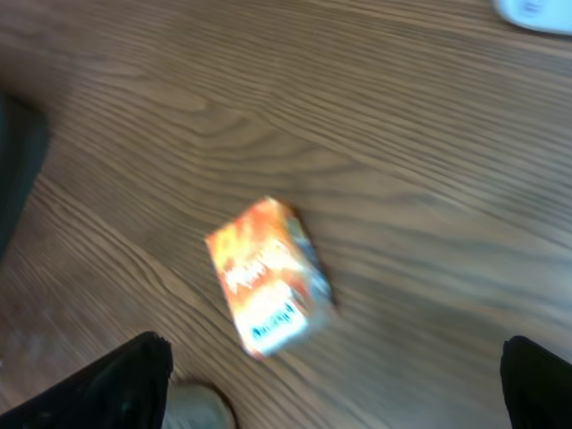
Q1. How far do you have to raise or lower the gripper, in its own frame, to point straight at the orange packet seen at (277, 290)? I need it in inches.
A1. Down: 2.0 inches

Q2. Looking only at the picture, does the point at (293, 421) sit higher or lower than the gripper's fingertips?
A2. Lower

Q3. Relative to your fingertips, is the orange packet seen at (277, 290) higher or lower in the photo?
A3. Higher

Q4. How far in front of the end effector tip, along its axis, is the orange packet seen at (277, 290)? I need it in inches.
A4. Roughly 3.8 inches

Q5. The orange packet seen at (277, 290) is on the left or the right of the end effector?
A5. Left

